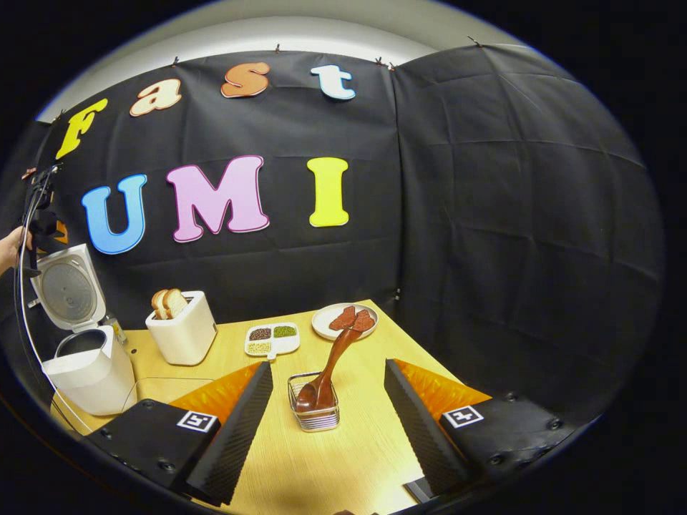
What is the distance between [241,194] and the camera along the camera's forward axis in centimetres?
73.6

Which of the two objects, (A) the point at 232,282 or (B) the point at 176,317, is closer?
(B) the point at 176,317

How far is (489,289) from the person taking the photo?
754mm

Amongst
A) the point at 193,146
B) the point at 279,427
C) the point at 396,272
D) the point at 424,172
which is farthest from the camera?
the point at 396,272

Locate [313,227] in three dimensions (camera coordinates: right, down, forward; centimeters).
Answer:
(-11.7, -13.1, 88.0)

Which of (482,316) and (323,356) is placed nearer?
(323,356)

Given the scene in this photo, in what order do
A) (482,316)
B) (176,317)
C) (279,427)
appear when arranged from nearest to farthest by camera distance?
(279,427) → (176,317) → (482,316)

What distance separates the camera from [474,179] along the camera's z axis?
755 millimetres

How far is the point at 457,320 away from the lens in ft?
2.841

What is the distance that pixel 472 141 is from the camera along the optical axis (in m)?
0.717

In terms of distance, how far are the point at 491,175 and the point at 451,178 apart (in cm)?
18.6

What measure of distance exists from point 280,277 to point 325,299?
0.225 m

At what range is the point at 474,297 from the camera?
2.640 feet

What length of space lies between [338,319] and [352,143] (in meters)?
0.810

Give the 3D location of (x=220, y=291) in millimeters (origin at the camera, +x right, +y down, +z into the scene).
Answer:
(-455, 143, 762)

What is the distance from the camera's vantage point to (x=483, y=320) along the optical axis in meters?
0.772

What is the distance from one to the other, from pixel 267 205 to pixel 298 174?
0.181 meters

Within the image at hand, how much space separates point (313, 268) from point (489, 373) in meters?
0.930

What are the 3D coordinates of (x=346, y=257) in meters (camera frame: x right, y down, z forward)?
(0.014, -0.002, 0.970)

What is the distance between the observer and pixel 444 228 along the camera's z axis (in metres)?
0.898

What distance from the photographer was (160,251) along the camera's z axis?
0.634 m

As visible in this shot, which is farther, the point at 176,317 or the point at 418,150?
the point at 418,150

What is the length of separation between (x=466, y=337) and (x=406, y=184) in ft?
2.688
